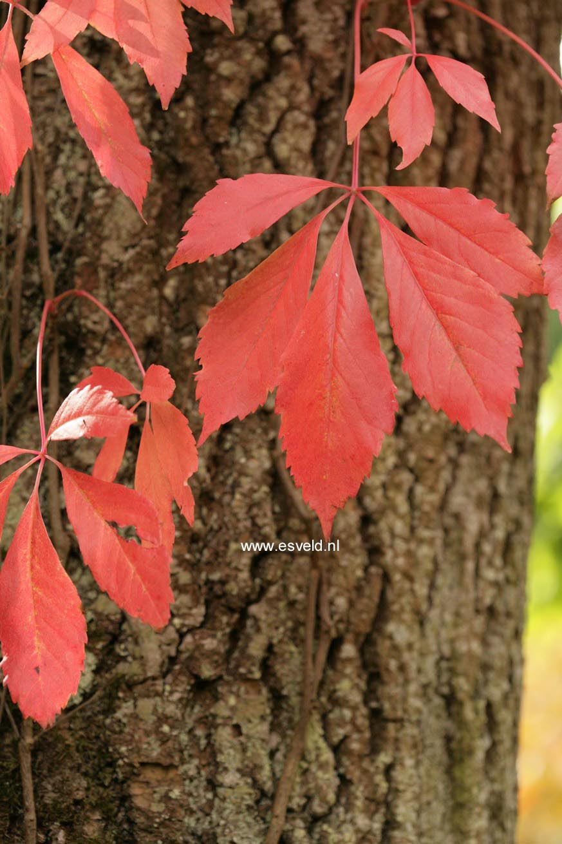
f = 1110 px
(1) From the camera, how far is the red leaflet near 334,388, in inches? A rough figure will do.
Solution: 14
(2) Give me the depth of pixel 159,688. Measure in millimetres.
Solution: 464
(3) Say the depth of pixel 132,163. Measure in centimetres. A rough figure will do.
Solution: 37
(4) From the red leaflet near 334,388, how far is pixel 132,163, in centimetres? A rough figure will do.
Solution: 10
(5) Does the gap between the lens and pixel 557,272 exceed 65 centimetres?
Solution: No
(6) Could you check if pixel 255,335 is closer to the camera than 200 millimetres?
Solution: No
